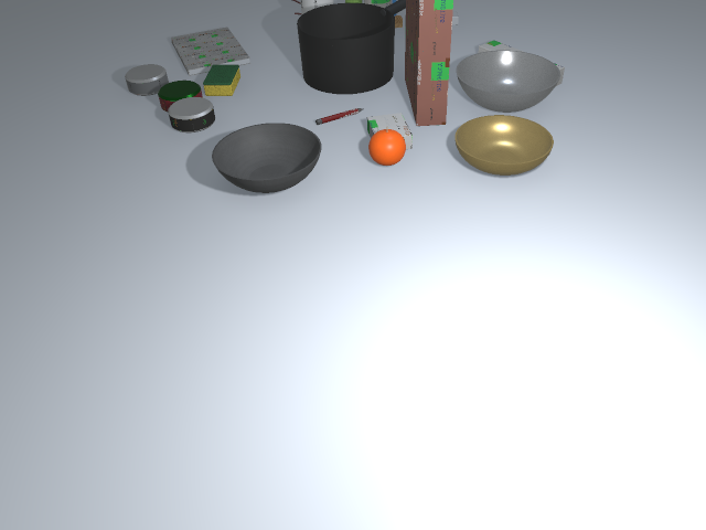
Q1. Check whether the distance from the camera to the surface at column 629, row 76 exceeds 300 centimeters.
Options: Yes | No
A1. No

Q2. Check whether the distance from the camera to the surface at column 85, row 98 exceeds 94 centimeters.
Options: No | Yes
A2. Yes

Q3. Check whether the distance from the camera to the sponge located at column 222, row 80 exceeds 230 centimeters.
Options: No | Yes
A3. No

